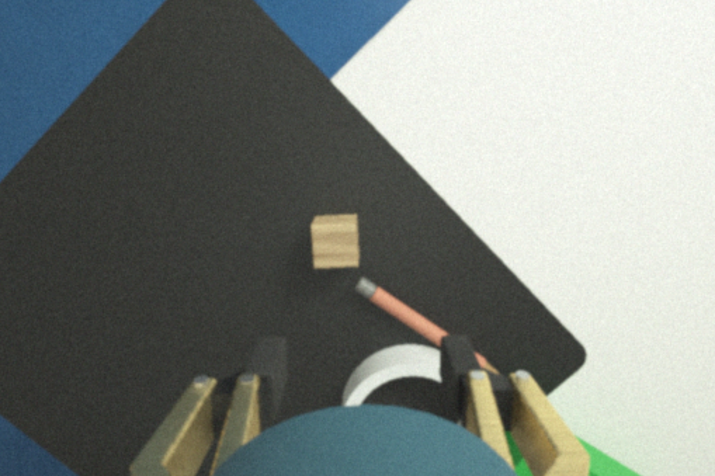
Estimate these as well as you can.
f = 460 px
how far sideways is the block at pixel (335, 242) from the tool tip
1.7cm to the left
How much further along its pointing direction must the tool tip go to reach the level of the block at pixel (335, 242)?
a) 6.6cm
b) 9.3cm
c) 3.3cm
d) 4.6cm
b
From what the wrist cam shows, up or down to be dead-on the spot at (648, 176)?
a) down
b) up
b
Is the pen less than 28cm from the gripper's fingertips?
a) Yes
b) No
a
